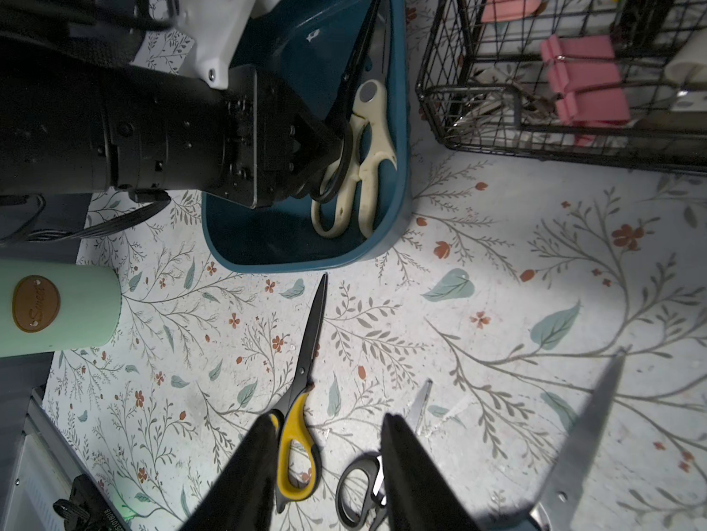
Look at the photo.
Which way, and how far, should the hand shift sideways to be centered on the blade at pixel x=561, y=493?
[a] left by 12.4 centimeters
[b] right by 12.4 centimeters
[b] right by 12.4 centimeters
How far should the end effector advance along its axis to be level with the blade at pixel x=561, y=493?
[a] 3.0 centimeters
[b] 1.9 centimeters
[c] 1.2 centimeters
[a] 3.0 centimeters
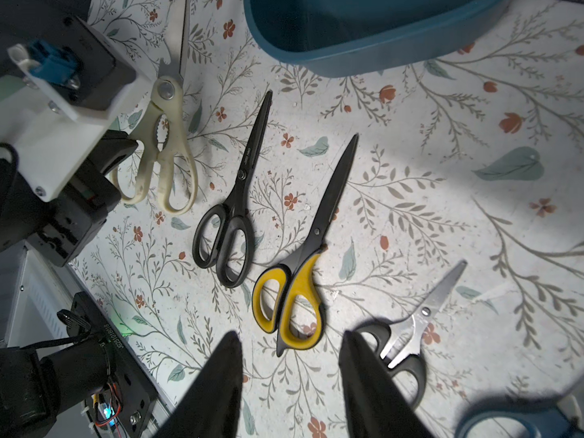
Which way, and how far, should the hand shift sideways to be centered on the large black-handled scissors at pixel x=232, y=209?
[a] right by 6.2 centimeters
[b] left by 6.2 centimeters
[b] left by 6.2 centimeters
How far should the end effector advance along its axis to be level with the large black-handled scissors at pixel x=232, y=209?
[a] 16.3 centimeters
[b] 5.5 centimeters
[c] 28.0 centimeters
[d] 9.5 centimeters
[a] 16.3 centimeters
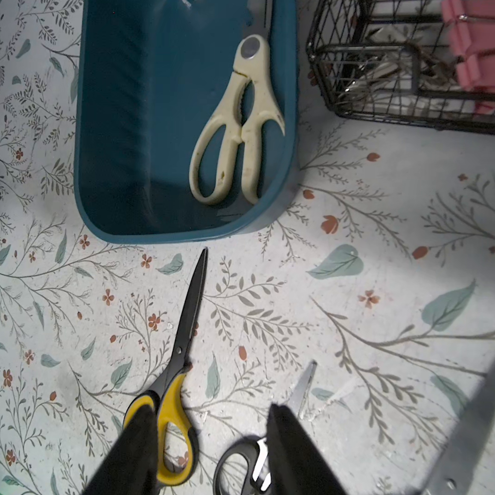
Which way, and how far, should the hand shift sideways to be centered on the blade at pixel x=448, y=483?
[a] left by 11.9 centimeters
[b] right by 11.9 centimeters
[b] right by 11.9 centimeters
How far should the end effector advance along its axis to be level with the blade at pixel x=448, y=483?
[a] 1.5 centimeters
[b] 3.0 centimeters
[b] 3.0 centimeters
